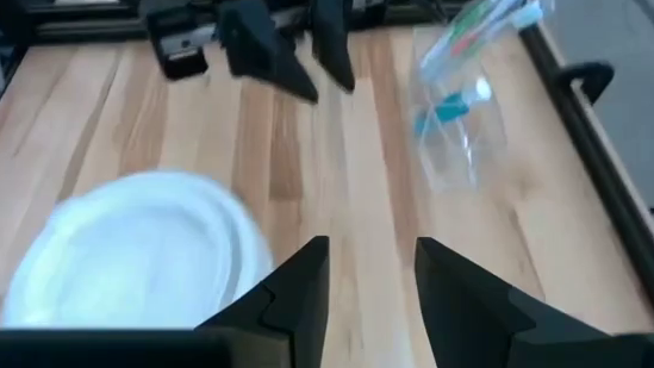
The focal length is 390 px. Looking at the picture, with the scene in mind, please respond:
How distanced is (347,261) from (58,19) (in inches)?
22.68

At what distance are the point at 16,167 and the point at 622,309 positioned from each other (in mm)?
658

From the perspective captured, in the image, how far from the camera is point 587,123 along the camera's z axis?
447 millimetres

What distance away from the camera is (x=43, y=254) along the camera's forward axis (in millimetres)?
169

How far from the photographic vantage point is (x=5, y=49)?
1.813 feet

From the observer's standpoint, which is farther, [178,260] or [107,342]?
[178,260]

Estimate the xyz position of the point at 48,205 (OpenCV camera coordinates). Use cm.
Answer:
(-30.4, 2.3, 42.6)

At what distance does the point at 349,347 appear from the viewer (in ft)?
1.110

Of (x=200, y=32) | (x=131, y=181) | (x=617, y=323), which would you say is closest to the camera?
(x=131, y=181)

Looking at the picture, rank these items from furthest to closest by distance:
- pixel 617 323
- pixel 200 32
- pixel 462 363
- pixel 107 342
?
pixel 617 323, pixel 200 32, pixel 462 363, pixel 107 342

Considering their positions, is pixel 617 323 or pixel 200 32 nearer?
pixel 200 32

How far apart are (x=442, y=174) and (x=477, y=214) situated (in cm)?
6.0

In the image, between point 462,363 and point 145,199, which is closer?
point 462,363

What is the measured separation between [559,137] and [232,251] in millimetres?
443

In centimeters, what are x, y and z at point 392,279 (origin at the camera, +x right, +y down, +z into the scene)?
(6.3, 9.2, 37.1)

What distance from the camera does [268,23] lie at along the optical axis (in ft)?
0.804

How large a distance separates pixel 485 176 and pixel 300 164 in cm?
20.9

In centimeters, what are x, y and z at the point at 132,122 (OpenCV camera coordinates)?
(-24.3, -7.8, 49.0)

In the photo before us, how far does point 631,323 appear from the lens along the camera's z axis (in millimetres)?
340

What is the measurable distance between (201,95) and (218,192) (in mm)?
373

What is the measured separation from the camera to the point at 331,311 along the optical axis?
356mm

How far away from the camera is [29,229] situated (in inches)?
16.18

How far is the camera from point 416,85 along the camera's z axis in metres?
0.509
